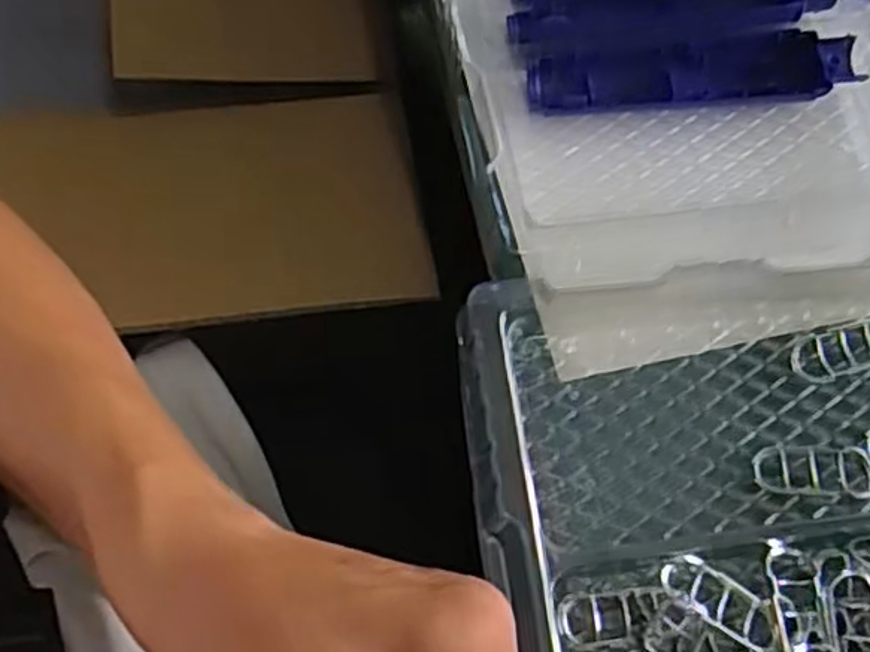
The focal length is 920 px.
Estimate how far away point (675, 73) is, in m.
0.467
